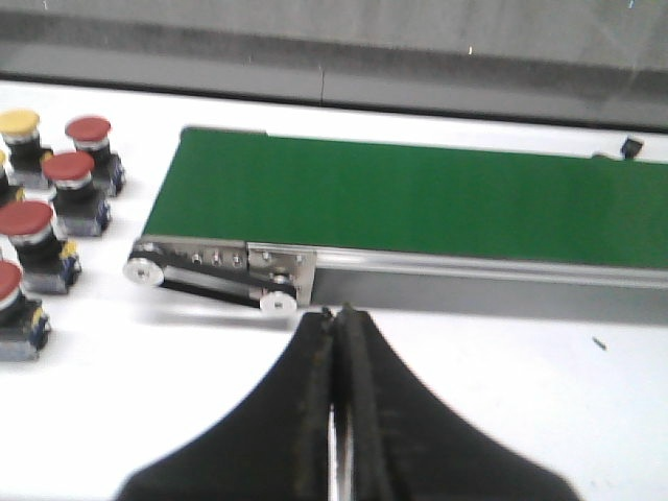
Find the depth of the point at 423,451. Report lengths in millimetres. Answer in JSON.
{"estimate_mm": 64}
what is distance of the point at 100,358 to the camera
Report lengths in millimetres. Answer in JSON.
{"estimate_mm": 373}
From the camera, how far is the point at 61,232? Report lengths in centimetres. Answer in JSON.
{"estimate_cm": 45.7}
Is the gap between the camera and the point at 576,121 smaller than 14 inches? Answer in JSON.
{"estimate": false}
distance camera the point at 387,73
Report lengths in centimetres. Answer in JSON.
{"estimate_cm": 62.7}
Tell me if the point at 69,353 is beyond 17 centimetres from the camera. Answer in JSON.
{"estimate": true}
